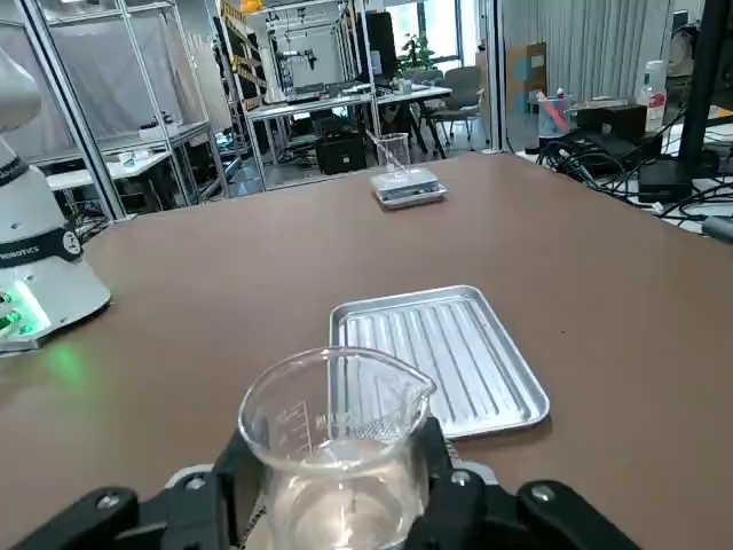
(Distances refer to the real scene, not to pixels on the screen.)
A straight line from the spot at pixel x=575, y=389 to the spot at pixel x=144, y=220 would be 1204 millimeters long.
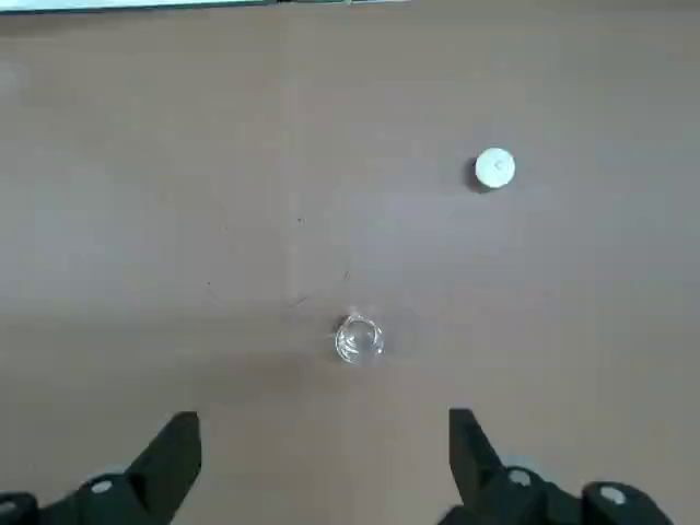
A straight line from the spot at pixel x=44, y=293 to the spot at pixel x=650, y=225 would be 865 millimeters long.
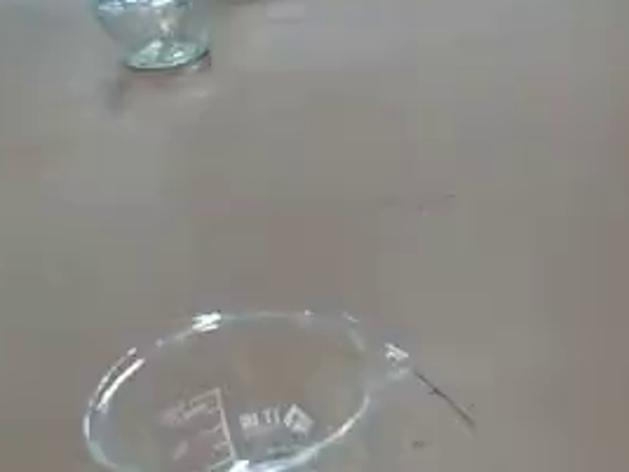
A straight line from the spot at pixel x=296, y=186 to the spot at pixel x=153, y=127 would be 124 millimeters long.
